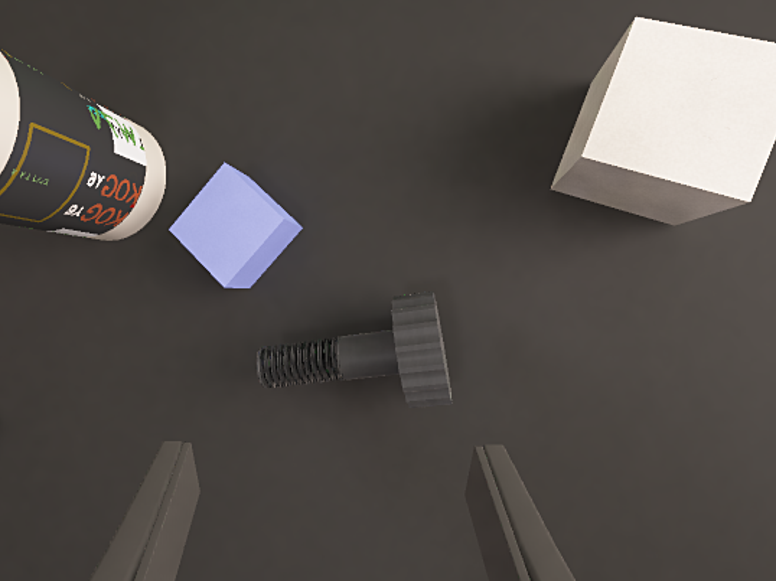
Prompt: How far across, left or right, is the block near [234, 228] from the jaws?
Response: Left 3.8 cm.

Prompt: Does the direction the gripper faces take it within 4 cm of pixel [515, 401]? Answer yes or no.
Response: No.

Prompt: offset fingertips→the cube near [680, 121], gripper frame, all three axes
Response: Right 9.4 cm; up 6.2 cm; forward 6.2 cm.

Prompt: Operator check: the bolt left or right of TCP?
Response: Right.

Prompt: How far in the gripper's pointing direction does the block near [234, 228] lie beyond the fingertips?
Response: 9.5 cm.

